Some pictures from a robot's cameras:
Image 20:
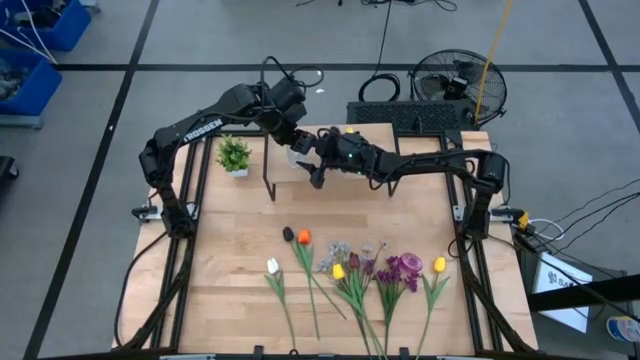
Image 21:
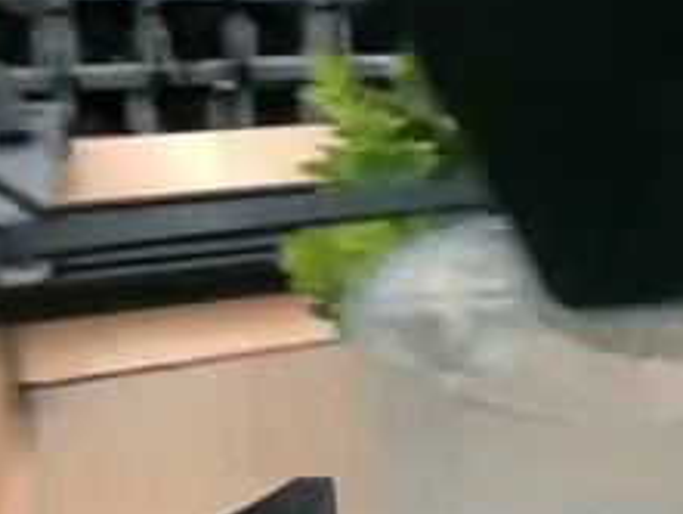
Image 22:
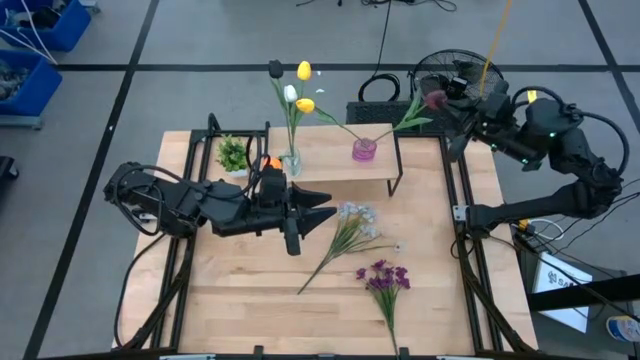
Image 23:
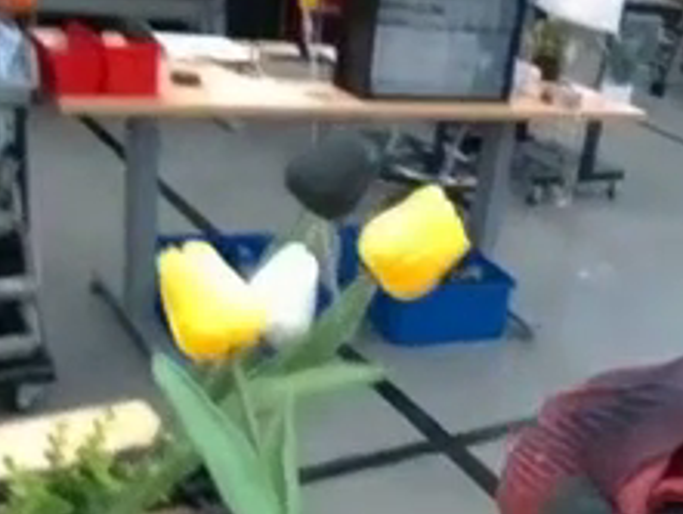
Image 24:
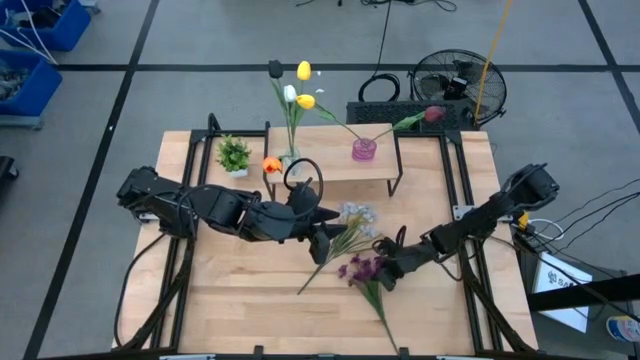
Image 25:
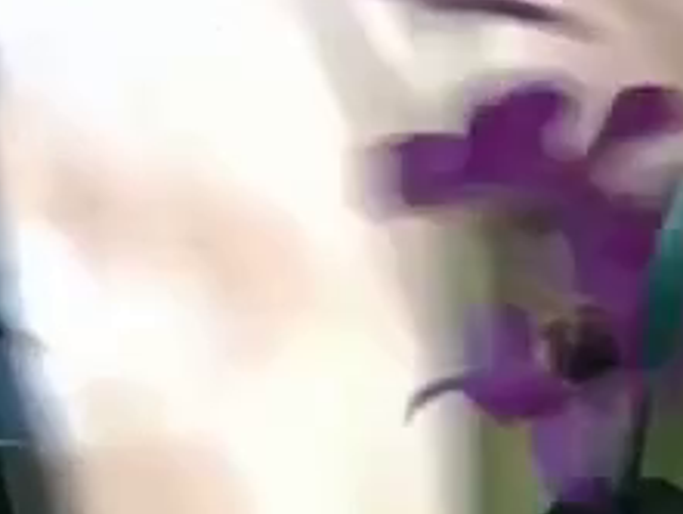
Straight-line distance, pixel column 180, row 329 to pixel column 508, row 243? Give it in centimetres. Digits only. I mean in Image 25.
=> 11.9
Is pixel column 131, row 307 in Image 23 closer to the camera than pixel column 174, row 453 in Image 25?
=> nope
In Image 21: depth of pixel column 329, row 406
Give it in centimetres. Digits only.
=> 19.8
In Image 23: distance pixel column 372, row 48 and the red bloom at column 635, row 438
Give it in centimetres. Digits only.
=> 264.6
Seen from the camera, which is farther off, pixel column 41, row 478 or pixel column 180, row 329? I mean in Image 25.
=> pixel column 41, row 478
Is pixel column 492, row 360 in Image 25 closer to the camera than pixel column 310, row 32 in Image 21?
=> yep
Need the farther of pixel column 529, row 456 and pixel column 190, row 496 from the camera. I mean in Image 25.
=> pixel column 190, row 496
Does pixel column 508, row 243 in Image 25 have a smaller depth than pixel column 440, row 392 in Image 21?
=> nope
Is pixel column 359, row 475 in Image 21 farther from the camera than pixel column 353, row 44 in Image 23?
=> nope
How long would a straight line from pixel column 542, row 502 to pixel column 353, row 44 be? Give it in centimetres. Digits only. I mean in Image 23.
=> 268.0
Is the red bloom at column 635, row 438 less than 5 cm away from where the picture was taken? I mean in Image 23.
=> nope
